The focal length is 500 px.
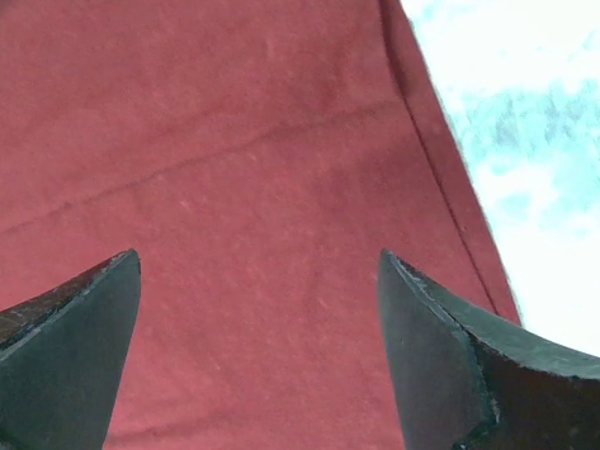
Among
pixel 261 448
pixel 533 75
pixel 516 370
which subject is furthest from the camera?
pixel 261 448

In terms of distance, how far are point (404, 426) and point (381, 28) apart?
139mm

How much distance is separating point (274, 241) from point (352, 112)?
0.067m

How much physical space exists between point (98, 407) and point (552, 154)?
169 mm

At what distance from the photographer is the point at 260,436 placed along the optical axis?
0.852ft

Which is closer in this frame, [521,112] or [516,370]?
[516,370]

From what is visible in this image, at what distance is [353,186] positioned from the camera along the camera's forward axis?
208 mm

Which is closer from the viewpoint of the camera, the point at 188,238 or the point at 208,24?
the point at 208,24

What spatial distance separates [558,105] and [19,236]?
27.3cm

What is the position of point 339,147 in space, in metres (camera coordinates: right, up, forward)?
(0.016, 0.032, 0.205)

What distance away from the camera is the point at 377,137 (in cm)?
19.9

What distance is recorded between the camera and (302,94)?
204 millimetres

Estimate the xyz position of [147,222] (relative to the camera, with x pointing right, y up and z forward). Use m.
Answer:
(-0.076, 0.001, 0.245)

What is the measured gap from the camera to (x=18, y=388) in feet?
0.260

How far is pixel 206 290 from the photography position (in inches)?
9.66

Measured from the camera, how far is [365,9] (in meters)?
0.187

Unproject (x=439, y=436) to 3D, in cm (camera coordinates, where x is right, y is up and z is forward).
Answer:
(2.6, -3.9, 9.6)

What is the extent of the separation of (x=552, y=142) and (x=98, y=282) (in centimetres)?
15.9

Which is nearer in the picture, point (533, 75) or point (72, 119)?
point (533, 75)

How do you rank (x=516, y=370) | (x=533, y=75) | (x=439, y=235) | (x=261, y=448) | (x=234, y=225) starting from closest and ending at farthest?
1. (x=516, y=370)
2. (x=533, y=75)
3. (x=439, y=235)
4. (x=234, y=225)
5. (x=261, y=448)

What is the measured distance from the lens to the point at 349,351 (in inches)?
9.05

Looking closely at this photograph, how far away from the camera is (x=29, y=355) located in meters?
0.083

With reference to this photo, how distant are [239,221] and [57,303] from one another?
0.437ft
